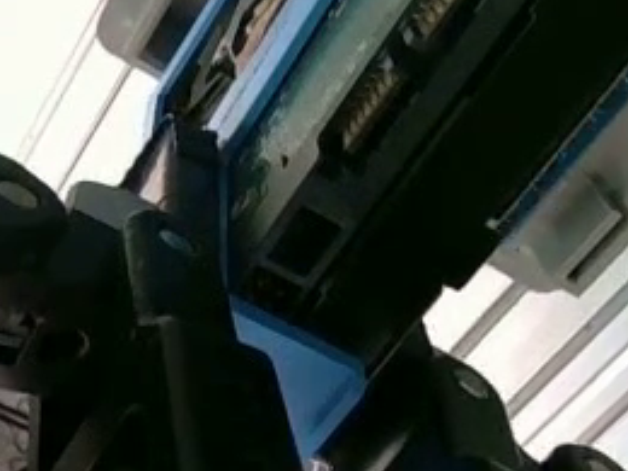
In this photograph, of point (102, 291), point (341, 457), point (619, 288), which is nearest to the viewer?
point (102, 291)

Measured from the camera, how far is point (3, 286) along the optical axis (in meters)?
0.104

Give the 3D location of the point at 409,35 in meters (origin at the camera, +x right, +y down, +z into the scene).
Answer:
(0.011, -0.024, 0.117)

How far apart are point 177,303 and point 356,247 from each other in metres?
0.030

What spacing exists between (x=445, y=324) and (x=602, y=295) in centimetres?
6.4

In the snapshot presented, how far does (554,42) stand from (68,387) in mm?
68

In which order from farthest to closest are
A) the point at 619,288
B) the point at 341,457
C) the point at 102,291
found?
the point at 619,288
the point at 341,457
the point at 102,291

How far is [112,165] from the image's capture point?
1.181ft

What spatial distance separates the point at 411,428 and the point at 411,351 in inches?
0.55

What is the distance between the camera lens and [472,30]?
114mm

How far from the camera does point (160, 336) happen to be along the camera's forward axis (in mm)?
92

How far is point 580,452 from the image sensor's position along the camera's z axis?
127 millimetres

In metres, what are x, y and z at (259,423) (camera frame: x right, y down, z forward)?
(-0.005, 0.018, 0.089)

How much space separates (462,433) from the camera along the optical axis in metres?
0.117

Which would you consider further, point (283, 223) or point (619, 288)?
point (619, 288)

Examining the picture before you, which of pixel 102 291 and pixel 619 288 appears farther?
pixel 619 288

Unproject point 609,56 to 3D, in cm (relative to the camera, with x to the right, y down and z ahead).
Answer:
(3.3, -2.0, 11.4)

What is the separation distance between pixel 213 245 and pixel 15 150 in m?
0.246

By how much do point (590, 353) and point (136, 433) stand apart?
36.1 cm

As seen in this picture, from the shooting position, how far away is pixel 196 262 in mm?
114

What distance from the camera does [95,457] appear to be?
92mm

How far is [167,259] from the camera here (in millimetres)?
111

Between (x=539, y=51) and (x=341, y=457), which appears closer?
(x=539, y=51)
